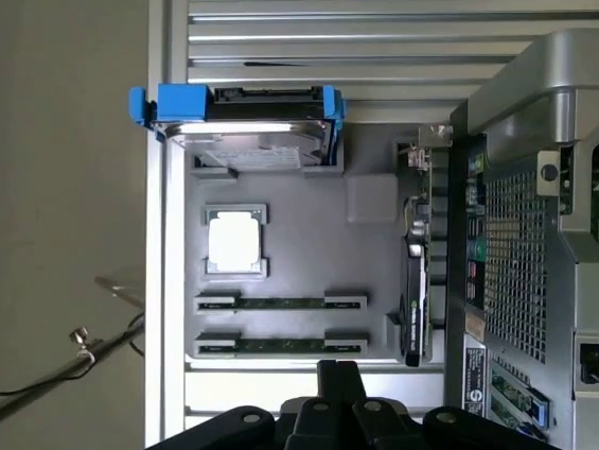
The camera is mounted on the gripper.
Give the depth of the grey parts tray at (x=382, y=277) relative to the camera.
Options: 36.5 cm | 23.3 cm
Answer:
36.5 cm
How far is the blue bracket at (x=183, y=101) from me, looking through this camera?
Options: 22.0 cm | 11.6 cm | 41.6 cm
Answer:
22.0 cm
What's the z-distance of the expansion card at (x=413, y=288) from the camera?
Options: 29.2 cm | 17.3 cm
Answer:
29.2 cm
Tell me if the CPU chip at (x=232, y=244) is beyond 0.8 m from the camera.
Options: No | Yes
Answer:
No
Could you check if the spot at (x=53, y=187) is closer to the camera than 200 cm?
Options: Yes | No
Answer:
Yes
